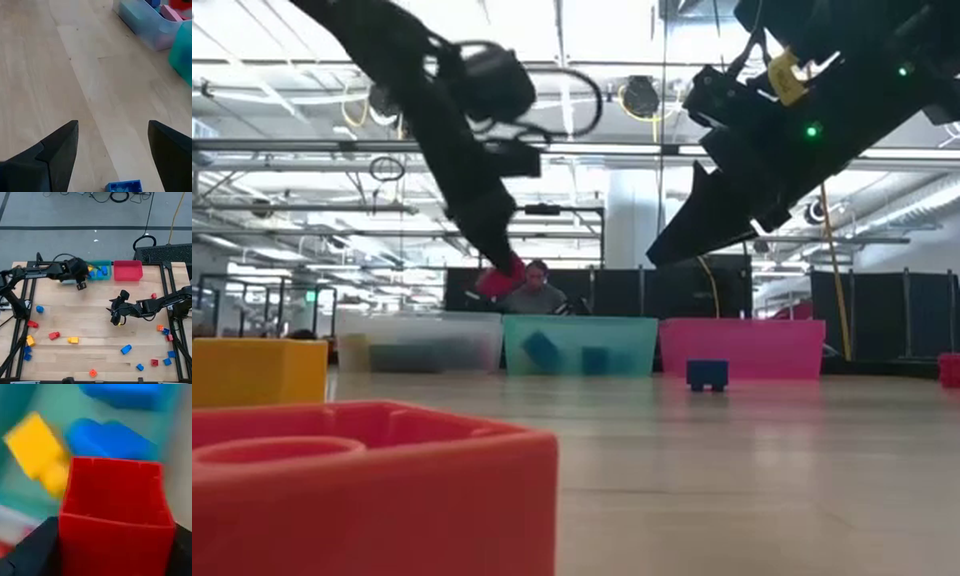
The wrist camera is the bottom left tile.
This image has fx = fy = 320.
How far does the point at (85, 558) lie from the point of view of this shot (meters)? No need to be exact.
0.09 meters
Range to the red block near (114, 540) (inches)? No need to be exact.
3 inches
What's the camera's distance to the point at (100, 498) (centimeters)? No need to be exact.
11 centimeters
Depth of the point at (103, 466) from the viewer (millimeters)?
106 millimeters
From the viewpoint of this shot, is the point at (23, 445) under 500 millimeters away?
yes
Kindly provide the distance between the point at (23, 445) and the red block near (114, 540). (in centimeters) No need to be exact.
15 centimeters
